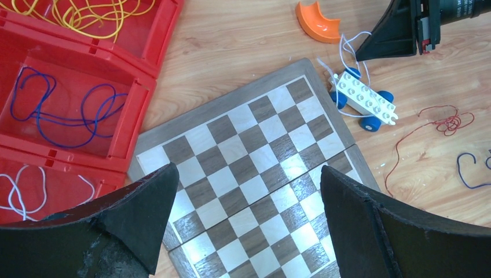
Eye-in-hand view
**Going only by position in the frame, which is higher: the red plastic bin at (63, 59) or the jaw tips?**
The red plastic bin at (63, 59) is higher in the frame.

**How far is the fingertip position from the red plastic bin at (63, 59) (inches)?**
About 11.3 in from the red plastic bin at (63, 59).

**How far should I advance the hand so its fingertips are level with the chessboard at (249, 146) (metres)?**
0.123 m more.

